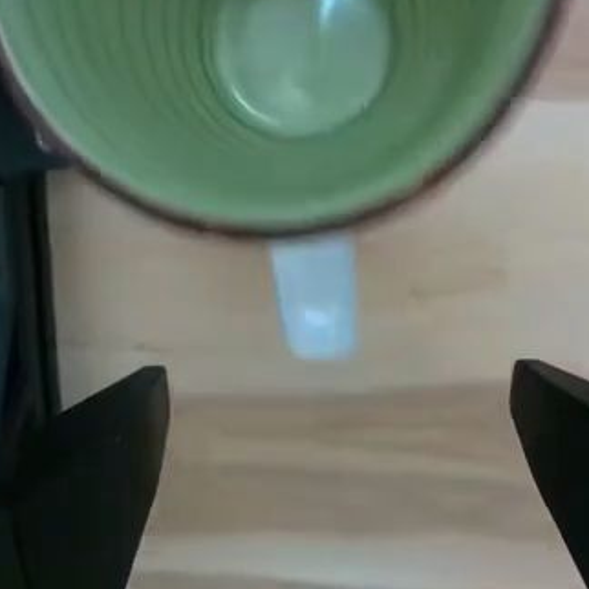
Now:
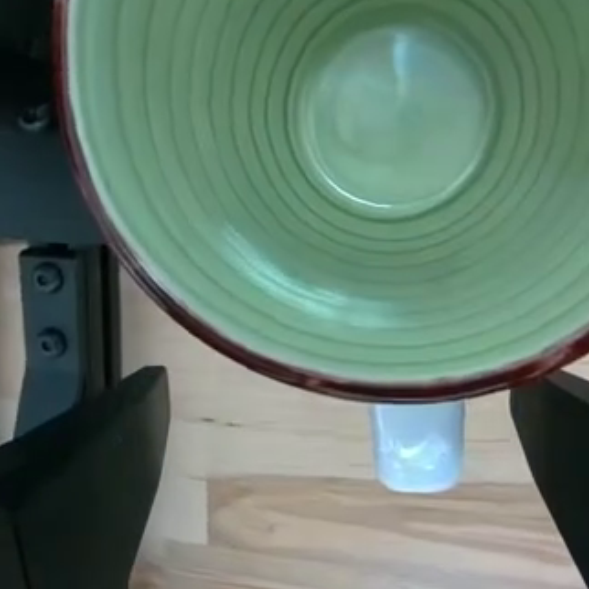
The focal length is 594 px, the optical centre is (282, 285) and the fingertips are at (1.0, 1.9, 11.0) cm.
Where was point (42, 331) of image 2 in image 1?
out of view
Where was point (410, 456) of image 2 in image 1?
[316, 320]
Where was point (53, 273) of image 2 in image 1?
out of view
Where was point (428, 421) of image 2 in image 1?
[326, 279]
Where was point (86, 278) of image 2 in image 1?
[14, 208]
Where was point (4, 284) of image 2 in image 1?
out of view
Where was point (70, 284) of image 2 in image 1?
out of view
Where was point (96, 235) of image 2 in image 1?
[29, 155]
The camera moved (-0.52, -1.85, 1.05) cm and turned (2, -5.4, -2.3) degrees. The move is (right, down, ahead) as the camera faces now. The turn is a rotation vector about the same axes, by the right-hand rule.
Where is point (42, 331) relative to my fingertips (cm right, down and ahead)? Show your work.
Same point in image 1: out of view, so can't triangulate
Estimated depth: about 17.5 cm
Right of the camera = (x - centre x) * depth / focal length = (42 - 282) * 17.5 / 594 = -7.1 cm
Down from the camera = (y - centre y) * depth / focal length = (331 - 285) * 17.5 / 594 = 1.4 cm
Offset = (right, down, depth) - fingertips = (-7.1, 1.4, 17.5) - (1.0, 1.9, 11.0) = (-8.1, -0.5, 6.5) cm
Would the fingertips close on that exact spot? no
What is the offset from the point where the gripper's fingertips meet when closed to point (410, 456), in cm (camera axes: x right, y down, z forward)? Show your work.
Same point in image 1: (316, 320)
Lens distortion: small
With the camera's turn undone = (316, 320) rotated by (-2, 5.4, 2.3) degrees = (371, 344)
Parallax in y = 344 - 456 = -112 px
Pixels from centre = 344 - 285 = 59 px
Depth = (focal length * move down - pixels from centre * move ahead) / parallax = (594 * (-1.85) - 59 * 1.05) / (-112) = (-1098.9 - 61.95) / (-112) = -1160.85 / (-112) = 10.4 cm
Right of the camera = (x - centre x) * depth / focal length = (410 - 282) * 10.4 / 594 = 2.2 cm
Down from the camera = (y - centre y) * depth / focal length = (456 - 285) * 10.4 / 594 = 3.0 cm
Offset = (right, down, depth) - fingertips = (2.2, 3.0, 10.4) - (1.0, 1.9, 11.0) = (1.2, 1.1, -0.6) cm
Would the fingertips close on that exact spot? yes
